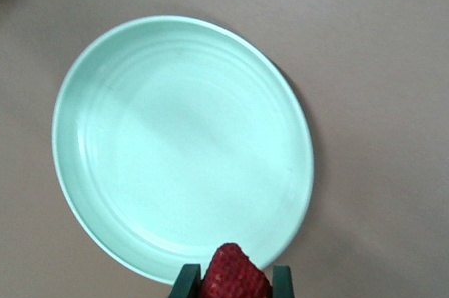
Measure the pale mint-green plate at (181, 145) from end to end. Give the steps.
Real size ≈ 19.0 cm
Edges: (158, 16), (203, 269)
Apparent size = √((203 − 158)² + (269 − 16)²) = 257 px
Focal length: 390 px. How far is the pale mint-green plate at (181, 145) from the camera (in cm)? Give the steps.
Depth = focal length × real size / apparent size = 390 × 19.0 / 257 = 28.8 cm
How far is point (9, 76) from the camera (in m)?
0.323
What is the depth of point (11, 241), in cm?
36.4
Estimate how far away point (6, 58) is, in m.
0.319
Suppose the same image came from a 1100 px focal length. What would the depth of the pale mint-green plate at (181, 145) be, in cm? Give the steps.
Depth = focal length × real size / apparent size = 1100 × 19.0 / 257 = 81.3 cm
